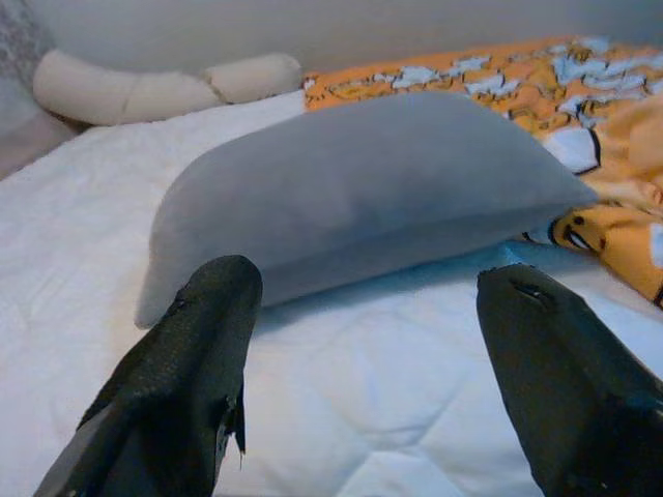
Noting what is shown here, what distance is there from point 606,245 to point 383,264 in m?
0.193

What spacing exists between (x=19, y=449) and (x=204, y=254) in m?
0.208

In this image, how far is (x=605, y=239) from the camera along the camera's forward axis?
14.37 inches

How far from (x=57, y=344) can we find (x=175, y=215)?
0.643 feet

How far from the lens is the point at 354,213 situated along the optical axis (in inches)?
13.29

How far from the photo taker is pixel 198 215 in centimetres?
35.9

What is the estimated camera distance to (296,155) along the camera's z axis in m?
0.385

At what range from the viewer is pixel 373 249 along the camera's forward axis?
35.7cm

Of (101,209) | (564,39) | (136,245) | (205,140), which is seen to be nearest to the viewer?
(136,245)

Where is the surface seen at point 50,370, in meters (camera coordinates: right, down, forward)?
(-0.261, 0.111, 0.392)

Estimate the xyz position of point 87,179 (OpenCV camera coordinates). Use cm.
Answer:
(-48.2, -13.9, 83.3)

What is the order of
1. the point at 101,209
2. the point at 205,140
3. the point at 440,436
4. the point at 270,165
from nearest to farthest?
the point at 440,436, the point at 270,165, the point at 101,209, the point at 205,140

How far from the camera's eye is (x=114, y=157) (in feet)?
3.008

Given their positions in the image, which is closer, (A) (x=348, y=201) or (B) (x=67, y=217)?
(A) (x=348, y=201)

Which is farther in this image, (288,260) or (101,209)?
(101,209)

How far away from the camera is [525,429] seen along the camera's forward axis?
0.262 ft

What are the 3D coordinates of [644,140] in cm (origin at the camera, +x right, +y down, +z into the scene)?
(30.5, -10.8, 41.3)

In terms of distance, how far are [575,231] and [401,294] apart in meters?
0.166

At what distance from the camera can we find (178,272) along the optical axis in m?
0.340

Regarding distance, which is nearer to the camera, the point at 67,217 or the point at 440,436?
the point at 440,436

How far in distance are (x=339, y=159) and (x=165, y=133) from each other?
796mm

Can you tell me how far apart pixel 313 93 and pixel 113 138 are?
50.6 centimetres

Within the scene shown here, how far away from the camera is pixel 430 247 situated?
37.2cm
